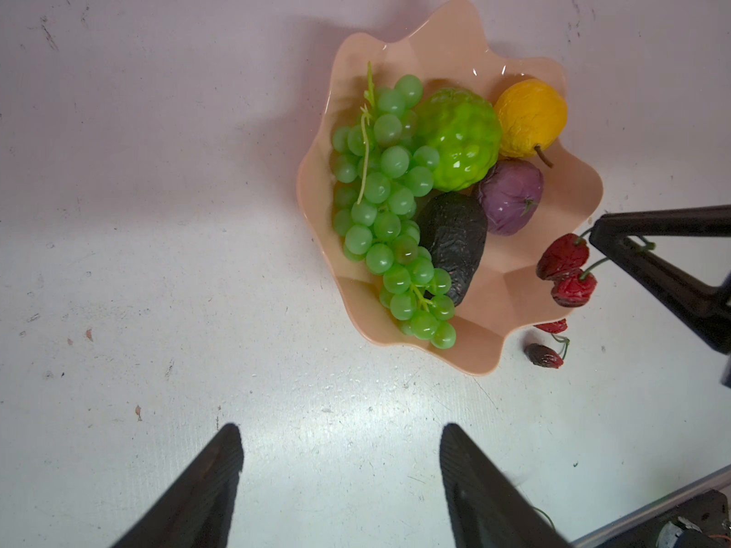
Query: How far from the camera would you say the dark avocado at <452, 219> is, in metres? Reply in plain English.
Result: I'd estimate 0.233 m.
Query: Estimate how far the dark avocado at <452, 219> lies from the fruit bowl at <445, 52> in the physical scene. Use metres. Reply in plain English.
Result: Best guess: 0.125 m.
Query: From this photo, how wide is the bumpy lime-green ball at <461, 130>, in metres? Reply in plain English.
Result: The bumpy lime-green ball at <461, 130>: about 0.052 m.
Query: Depth reading at the fruit bowl at <445, 52>, in metres? Reply in plain English.
Result: Roughly 0.242 m.
